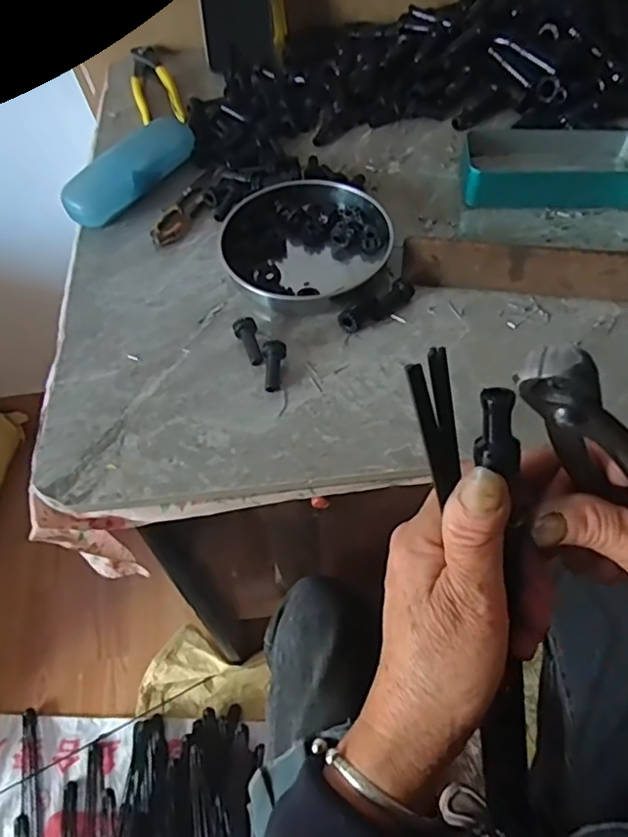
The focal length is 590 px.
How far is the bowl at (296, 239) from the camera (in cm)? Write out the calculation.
Edge pixels: (219, 247), (393, 247)
Real size parallel to the image plane ≈ 14.5 cm
Apparent size = 393 − 219 = 174 px
Depth = focal length × real size / apparent size = 590 × 14.5 / 174 = 49.2 cm
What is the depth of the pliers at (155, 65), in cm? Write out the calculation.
Edge pixels: (165, 46), (180, 123)
Real size parallel to the image plane ≈ 8.8 cm
Apparent size = √((180 − 165)² + (123 − 46)²) = 78 px
Depth = focal length × real size / apparent size = 590 × 8.8 / 78 = 66.6 cm
